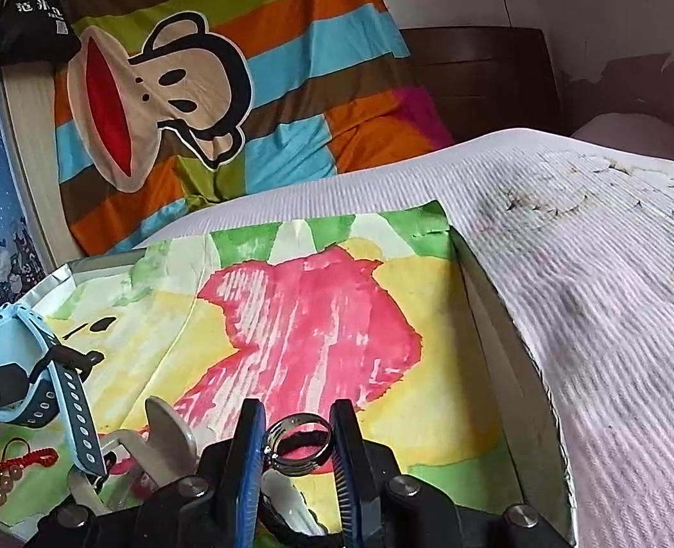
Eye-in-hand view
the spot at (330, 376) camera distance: 19.4 centimeters.
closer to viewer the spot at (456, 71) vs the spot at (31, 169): The spot at (31, 169).
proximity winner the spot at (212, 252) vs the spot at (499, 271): The spot at (499, 271).
